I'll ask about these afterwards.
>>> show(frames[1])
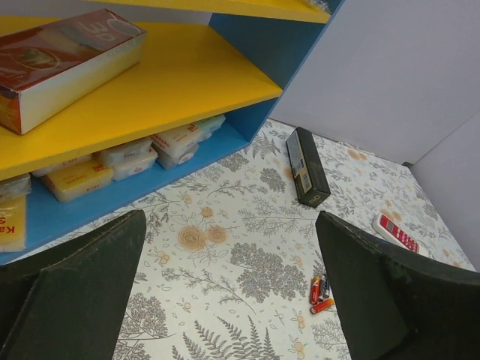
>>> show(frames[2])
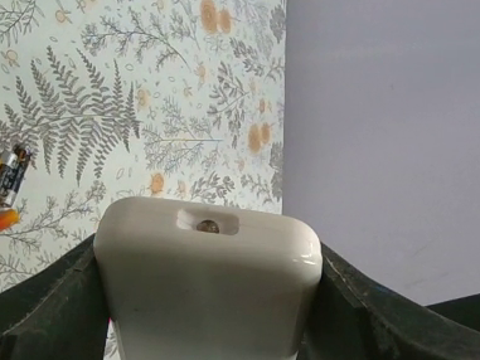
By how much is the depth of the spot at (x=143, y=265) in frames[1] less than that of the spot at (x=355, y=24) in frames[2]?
426 mm
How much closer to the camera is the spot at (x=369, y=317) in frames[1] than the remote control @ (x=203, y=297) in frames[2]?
27 mm
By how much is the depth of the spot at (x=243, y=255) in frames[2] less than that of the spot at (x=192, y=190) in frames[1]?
357 mm
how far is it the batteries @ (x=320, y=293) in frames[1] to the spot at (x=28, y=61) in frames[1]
Roughly 443 mm
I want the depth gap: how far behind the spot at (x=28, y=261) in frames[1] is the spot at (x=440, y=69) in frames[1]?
Roughly 629 mm
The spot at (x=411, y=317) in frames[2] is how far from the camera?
Roughly 86 mm
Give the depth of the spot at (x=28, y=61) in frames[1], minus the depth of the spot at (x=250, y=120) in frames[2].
-427 mm
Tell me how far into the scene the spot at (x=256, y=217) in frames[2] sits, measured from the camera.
Roughly 118 mm
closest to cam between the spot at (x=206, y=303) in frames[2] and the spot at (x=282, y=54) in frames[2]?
The spot at (x=206, y=303) in frames[2]
